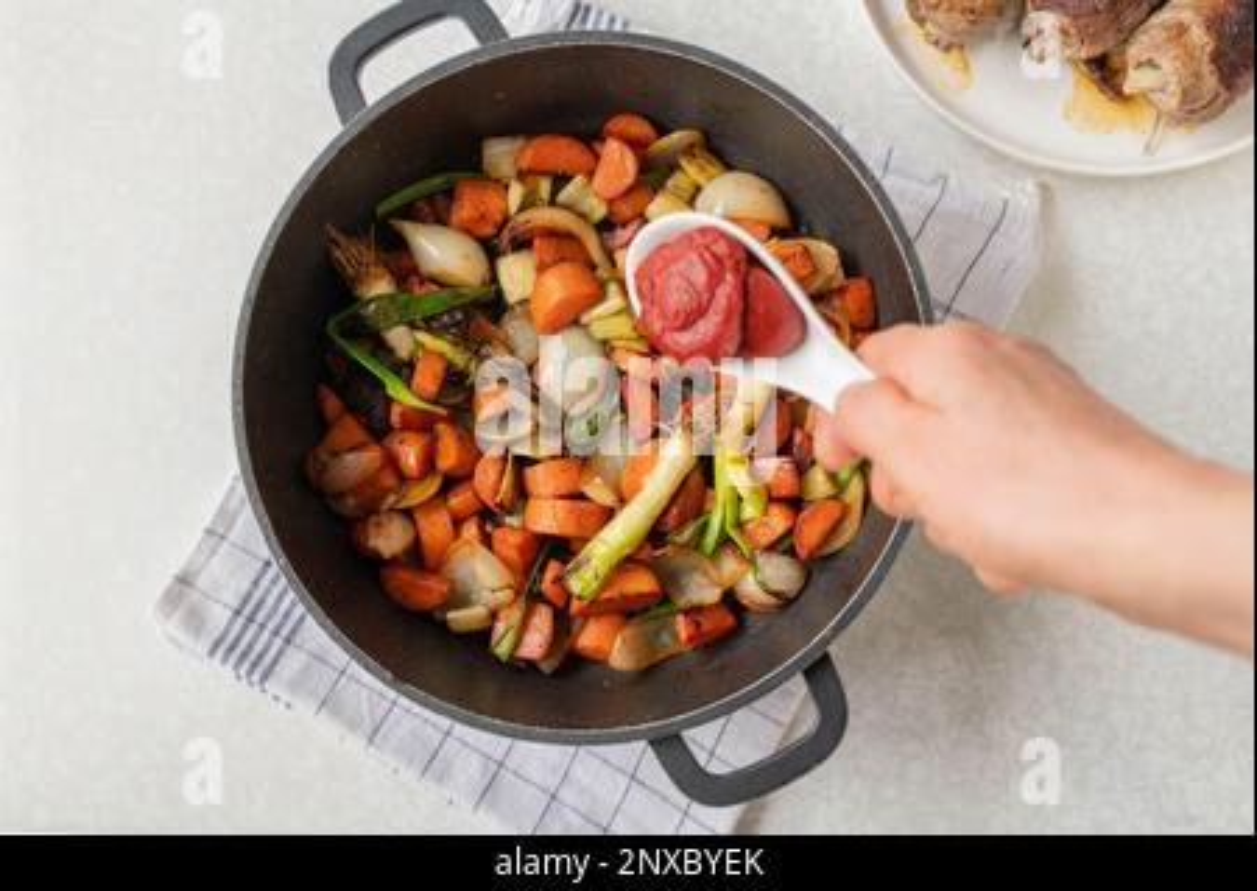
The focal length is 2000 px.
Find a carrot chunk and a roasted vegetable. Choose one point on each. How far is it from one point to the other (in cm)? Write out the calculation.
Carrot chunk: pixel (565, 518), depth ≈ 82.5 cm
Roasted vegetable: pixel (632, 520), depth ≈ 81.9 cm
Offset across the image ≈ 2.8 cm
Depth offset = 82.5 - 81.9 = 0.6 cm
Distance = √(offset across the image² + depth offset²) = √(2.8² + 0.6²) = 2.9 cm
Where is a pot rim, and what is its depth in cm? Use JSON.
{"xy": [255, 294], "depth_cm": 79.1}
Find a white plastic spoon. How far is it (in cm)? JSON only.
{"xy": [786, 370], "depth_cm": 75.4}
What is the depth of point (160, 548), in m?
0.908
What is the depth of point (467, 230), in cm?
85.1
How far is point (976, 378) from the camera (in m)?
0.644
